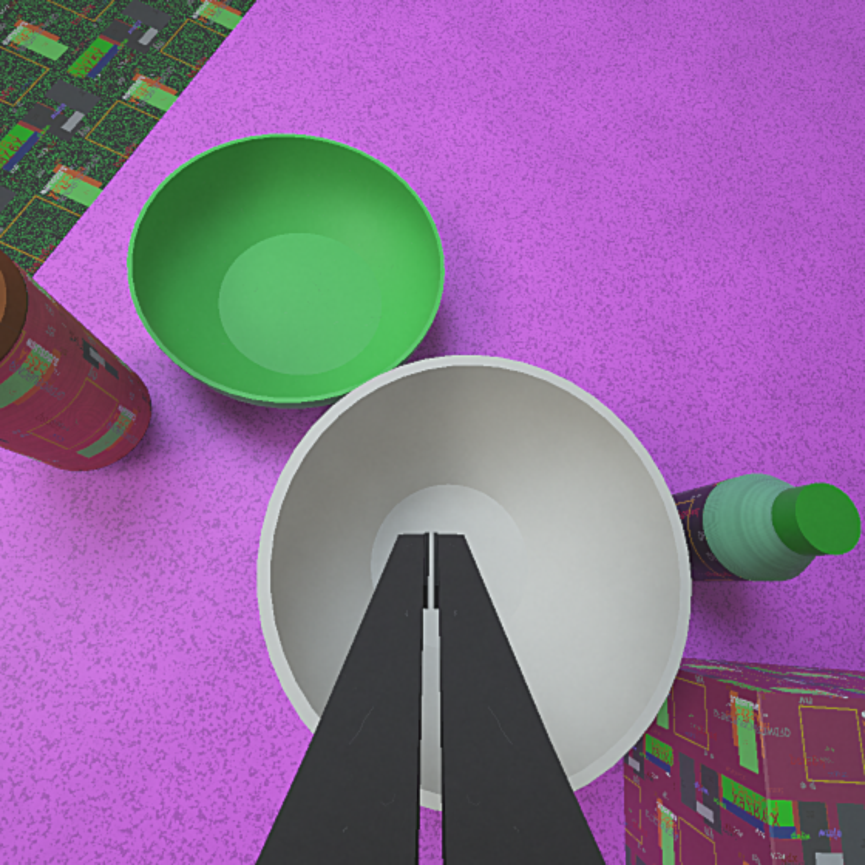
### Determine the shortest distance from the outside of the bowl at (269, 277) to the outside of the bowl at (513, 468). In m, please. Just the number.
0.022

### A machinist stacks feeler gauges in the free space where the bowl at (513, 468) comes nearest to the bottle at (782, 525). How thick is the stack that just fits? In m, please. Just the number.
0.028

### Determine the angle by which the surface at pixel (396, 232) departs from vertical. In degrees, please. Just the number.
40

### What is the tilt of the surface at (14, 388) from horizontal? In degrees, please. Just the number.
90

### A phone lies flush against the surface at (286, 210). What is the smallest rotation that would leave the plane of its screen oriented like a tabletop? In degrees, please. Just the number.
37

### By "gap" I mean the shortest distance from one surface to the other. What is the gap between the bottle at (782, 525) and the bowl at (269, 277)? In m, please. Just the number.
0.166

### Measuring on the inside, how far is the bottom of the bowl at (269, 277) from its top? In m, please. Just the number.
0.046

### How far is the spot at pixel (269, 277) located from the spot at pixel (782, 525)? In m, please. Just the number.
0.307

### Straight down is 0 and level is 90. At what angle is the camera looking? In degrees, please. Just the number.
18

